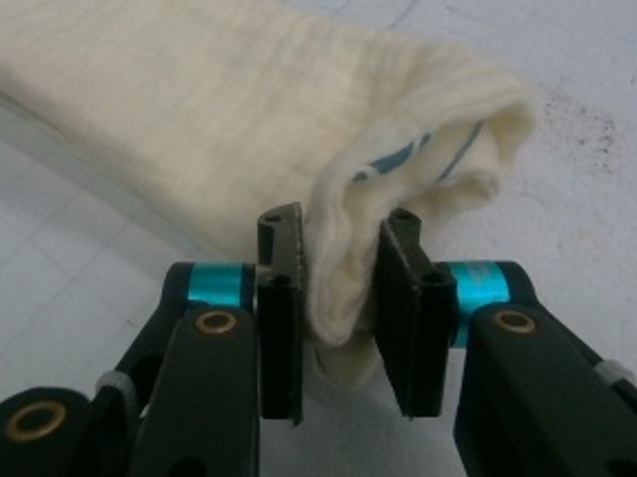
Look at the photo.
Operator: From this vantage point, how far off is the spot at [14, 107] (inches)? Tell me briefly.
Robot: Seen from the camera, the spot at [14, 107] lies at a depth of 5.6 inches.
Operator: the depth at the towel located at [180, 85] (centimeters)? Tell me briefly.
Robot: Measured from the camera, the towel located at [180, 85] is 12.9 centimeters away.
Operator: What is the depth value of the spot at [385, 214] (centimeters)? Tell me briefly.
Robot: The depth of the spot at [385, 214] is 9.7 centimeters.
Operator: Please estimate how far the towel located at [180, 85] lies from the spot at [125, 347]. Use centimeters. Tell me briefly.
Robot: Straight-line distance, the towel located at [180, 85] to the spot at [125, 347]: 7.1 centimeters.
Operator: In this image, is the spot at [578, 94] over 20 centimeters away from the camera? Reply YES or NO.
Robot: NO
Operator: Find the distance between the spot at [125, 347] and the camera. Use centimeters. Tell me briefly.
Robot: The distance between the lens and the spot at [125, 347] is 10.8 centimeters.
